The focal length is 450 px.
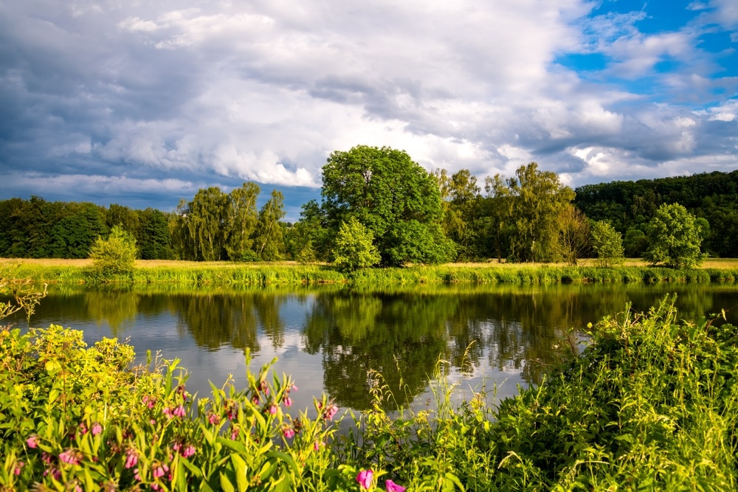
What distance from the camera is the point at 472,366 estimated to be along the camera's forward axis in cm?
1036

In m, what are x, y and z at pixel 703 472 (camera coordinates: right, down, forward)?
(2.04, 1.38, 2.74)

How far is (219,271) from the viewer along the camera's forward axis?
3409 centimetres

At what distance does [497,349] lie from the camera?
40.2 ft

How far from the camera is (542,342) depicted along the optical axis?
42.7 ft

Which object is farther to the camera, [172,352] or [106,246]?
[106,246]

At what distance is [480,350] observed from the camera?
12102 mm

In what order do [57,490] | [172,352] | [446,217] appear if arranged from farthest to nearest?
[446,217]
[172,352]
[57,490]

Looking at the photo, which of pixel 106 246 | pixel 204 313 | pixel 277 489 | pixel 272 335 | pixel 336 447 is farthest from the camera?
pixel 106 246

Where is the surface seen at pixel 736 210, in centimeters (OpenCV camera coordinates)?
(5491, -530, 6744)

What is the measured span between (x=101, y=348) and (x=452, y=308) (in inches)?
686

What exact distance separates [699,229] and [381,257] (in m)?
25.6

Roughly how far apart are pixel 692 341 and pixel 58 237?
243ft

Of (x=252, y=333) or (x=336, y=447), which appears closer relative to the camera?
(x=336, y=447)

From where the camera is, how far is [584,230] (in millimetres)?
48969

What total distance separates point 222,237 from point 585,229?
40.9 metres

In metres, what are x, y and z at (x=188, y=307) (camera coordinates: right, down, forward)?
(-8.42, 2.89, 21.03)

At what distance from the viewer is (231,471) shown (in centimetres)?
203

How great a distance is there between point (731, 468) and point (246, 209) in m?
53.9

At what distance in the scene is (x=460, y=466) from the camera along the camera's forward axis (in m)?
3.85

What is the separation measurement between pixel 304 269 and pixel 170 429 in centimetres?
3343

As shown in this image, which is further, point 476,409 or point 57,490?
point 476,409

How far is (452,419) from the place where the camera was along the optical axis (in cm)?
436
